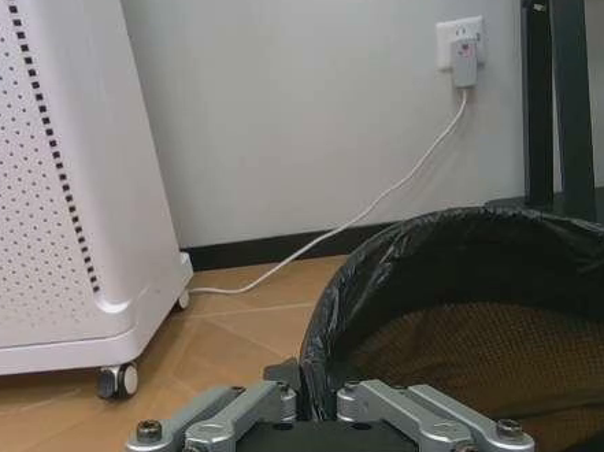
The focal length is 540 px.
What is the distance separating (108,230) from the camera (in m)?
0.702

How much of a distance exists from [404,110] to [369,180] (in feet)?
0.507

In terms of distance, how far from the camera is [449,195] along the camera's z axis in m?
1.121

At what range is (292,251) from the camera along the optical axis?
1.171 metres

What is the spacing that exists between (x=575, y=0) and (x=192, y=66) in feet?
2.211

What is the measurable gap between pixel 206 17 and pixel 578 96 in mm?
673

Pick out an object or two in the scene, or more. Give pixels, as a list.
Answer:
- bin [527, 312]

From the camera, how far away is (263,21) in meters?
1.046

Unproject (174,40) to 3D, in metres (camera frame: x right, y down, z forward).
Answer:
(-0.251, -0.364, 1.067)

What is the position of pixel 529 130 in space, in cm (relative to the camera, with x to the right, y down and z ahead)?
(39.5, -16.4, 95.8)

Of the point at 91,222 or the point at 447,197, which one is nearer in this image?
the point at 91,222

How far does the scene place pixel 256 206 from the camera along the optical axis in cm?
115.9

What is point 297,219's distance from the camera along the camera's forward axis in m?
1.162

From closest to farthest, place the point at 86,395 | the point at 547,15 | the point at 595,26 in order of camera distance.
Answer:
the point at 86,395 < the point at 547,15 < the point at 595,26

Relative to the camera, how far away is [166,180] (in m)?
1.155

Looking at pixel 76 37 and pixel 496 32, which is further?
pixel 496 32

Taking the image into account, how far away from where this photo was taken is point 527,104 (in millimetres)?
945

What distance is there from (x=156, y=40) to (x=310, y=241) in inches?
20.18
